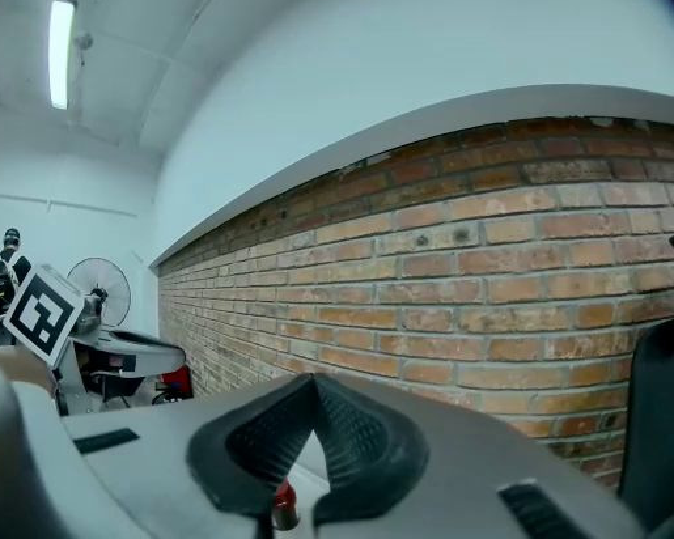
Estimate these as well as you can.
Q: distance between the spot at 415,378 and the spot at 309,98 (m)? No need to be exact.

About 0.76 metres.

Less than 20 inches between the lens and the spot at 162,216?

No.

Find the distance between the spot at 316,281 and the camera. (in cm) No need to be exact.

About 57 centimetres.

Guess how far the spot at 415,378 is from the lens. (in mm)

About 400 millimetres.

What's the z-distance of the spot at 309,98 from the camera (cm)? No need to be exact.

About 44 centimetres.

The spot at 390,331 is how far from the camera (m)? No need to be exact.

About 0.44 metres.

